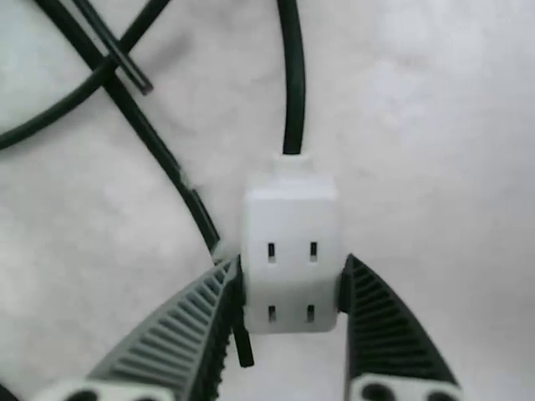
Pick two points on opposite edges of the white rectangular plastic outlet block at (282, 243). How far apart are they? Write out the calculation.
Real size ≈ 2.9 cm
Opposite edges: (242, 245), (340, 242)
Size in pixels = √((340 - 242)² + (245 - 242)²) = 98 px
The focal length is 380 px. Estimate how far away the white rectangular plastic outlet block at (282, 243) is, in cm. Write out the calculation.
Distance = focal length × real size / size in pixels = 380 × 2.9 / 98 = 11.2 cm
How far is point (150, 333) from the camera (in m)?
0.094
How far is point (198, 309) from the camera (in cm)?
10.3
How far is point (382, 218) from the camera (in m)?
0.122
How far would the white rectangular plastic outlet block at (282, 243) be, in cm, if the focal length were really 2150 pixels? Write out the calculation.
Distance = focal length × real size / size in pixels = 2150 × 2.9 / 98 = 63.6 cm
